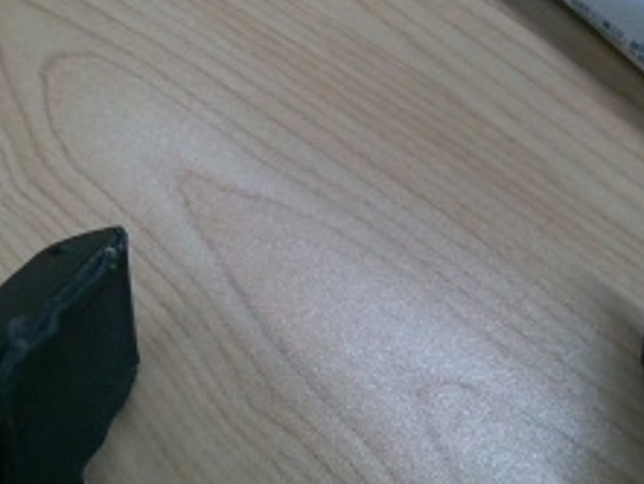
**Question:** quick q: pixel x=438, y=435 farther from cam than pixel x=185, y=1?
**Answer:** no

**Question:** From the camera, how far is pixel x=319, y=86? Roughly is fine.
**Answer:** 13 cm.

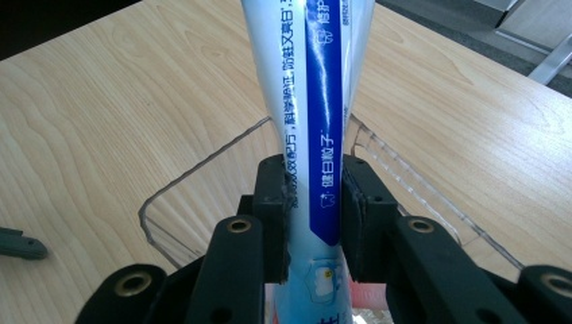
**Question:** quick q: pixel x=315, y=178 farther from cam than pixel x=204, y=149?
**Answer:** no

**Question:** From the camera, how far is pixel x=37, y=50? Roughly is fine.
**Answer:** 34 cm.

